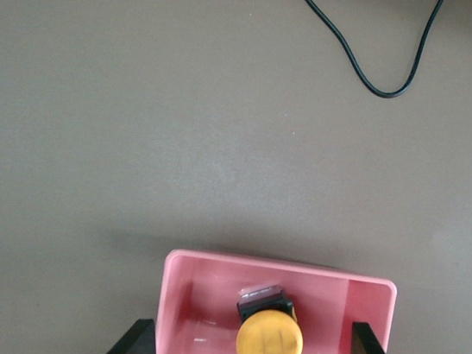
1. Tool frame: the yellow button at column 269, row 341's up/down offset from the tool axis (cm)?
Down: 2.0 centimetres
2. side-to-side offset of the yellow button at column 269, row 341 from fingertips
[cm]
Right: 0.6 centimetres
